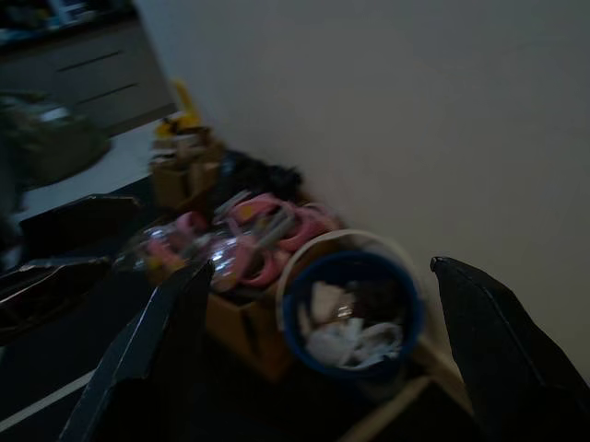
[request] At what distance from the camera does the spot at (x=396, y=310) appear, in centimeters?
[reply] Depth: 73 centimeters.
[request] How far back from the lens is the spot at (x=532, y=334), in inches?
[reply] Roughly 3 inches.
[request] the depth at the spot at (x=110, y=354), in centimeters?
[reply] It's about 7 centimeters away.
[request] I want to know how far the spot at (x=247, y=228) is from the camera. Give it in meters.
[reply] That's 0.87 meters.
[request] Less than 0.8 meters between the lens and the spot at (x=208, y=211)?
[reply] Nope.
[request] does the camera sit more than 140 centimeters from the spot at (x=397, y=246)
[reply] Nope.
